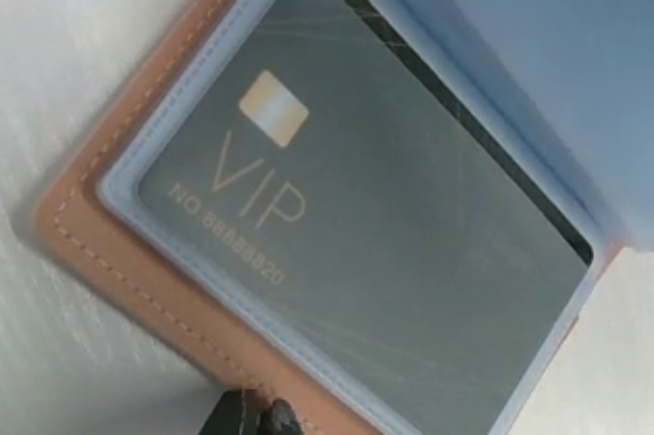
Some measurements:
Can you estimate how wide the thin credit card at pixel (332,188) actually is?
5.6 cm
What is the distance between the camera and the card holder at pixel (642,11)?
13.0 cm
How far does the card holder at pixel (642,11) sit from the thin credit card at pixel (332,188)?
5.7 cm
